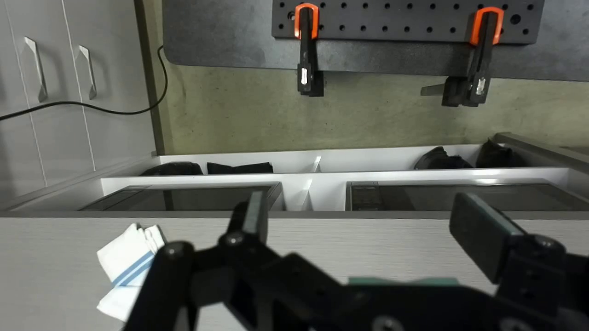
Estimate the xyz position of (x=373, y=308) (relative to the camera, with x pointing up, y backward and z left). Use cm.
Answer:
(-3.3, -7.8, -1.8)

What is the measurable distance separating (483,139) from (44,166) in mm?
1614

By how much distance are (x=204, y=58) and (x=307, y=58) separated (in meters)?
0.153

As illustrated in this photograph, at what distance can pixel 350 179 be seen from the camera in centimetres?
103.5

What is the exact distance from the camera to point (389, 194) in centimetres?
89.6

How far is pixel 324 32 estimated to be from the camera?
427 millimetres

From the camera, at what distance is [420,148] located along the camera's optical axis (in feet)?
4.451

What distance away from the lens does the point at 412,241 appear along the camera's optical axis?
593 millimetres

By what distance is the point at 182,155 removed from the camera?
1601 millimetres

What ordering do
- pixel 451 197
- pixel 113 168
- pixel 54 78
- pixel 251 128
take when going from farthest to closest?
pixel 251 128 → pixel 113 168 → pixel 54 78 → pixel 451 197

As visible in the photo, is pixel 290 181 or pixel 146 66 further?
pixel 146 66

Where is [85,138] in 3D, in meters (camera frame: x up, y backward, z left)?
(0.099, -1.170, 0.728)

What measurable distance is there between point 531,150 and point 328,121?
800 mm

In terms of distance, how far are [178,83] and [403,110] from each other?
1103 mm

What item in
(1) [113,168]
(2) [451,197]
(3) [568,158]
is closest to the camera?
(2) [451,197]

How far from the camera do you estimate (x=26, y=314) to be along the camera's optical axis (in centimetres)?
80.5

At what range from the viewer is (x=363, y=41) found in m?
0.431

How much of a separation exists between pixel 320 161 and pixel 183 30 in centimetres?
101.2

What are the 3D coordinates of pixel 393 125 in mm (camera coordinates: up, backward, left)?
(188, -1520, -438)

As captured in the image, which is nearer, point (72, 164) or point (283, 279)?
point (283, 279)

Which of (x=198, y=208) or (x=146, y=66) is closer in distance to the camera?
(x=198, y=208)

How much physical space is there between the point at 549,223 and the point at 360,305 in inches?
24.09

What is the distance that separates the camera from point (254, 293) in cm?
9.9
